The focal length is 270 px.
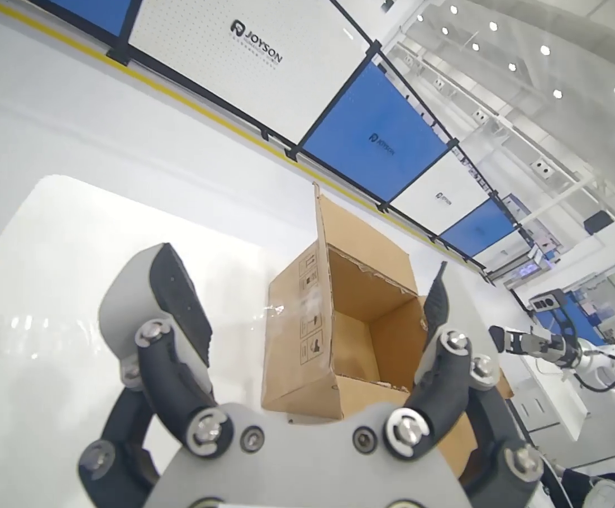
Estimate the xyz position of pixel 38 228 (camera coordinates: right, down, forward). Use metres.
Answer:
(-0.366, -0.034, 0.343)

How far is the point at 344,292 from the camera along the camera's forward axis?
20.97 inches

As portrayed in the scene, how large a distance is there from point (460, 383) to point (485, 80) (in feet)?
26.418

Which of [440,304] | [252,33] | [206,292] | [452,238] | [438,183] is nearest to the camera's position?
[440,304]

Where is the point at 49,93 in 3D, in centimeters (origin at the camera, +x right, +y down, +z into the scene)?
(-125.6, -77.7, 119.3)

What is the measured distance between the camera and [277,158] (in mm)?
2368

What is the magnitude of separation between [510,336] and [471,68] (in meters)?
7.771

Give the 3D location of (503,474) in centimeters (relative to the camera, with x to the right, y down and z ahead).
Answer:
(4.8, 5.5, 6.1)

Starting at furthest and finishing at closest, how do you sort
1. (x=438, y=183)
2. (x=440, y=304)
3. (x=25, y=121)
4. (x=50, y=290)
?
(x=438, y=183) > (x=25, y=121) > (x=50, y=290) > (x=440, y=304)

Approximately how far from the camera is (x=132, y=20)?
1.597 metres

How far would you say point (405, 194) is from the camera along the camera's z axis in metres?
3.367

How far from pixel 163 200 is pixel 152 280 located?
55.06 inches

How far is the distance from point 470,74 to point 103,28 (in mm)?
7229

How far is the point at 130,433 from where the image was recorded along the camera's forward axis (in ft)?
0.245

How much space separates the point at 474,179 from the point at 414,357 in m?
3.642

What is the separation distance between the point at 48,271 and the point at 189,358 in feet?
1.249

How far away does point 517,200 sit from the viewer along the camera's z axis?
17.690ft

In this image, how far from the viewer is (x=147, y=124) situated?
1539 mm

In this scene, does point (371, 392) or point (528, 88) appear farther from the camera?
point (528, 88)

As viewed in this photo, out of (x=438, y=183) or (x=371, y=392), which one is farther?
(x=438, y=183)

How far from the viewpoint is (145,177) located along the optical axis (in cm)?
130.1

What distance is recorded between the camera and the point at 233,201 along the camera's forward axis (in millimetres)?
1649
